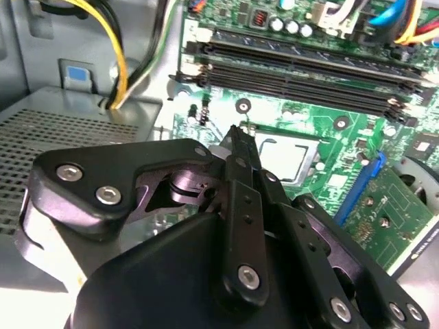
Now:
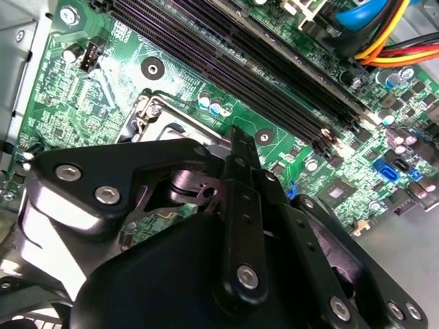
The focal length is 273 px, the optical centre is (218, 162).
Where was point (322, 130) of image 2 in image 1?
[389, 101]
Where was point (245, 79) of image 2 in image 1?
[312, 88]
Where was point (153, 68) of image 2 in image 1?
[243, 106]
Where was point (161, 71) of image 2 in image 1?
[249, 105]
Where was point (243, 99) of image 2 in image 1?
[314, 102]
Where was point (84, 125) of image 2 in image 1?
hidden
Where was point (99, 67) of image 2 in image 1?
[208, 119]
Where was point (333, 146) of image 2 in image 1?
[403, 110]
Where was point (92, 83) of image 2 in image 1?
[206, 131]
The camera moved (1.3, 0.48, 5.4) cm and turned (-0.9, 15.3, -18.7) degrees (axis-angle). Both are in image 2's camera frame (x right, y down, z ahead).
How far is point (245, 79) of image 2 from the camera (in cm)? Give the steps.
In image 1: (312, 88)
Lens distortion: small
With the camera's turn undone = (312, 88) rotated by (0.9, -15.3, 18.7) degrees = (255, 109)
Disparity in y = 109 - 79 = 30 px
Pixels from centre = 109 - 162 = -53 px
Depth = (focal length * move down - pixels from centre * move ahead) / disparity = (273 * 0.48 - (-53) * 5.4) / 30 = (131.04 - (-286.2)) / 30 = 417.24 / 30 = 13.9 cm
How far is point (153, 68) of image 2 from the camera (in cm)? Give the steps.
In image 1: (243, 106)
Lens distortion: small
With the camera's turn undone = (243, 106) rotated by (0.9, -15.3, 18.7) degrees = (188, 101)
Disparity in x = 188 - 153 = 35 px
Pixels from centre = 188 - 218 = -30 px
Depth = (focal length * move right - pixels from centre * move ahead) / disparity = (273 * 1.3 - (-30) * 5.4) / 35 = (354.9 - (-162)) / 35 = 516.9 / 35 = 14.8 cm
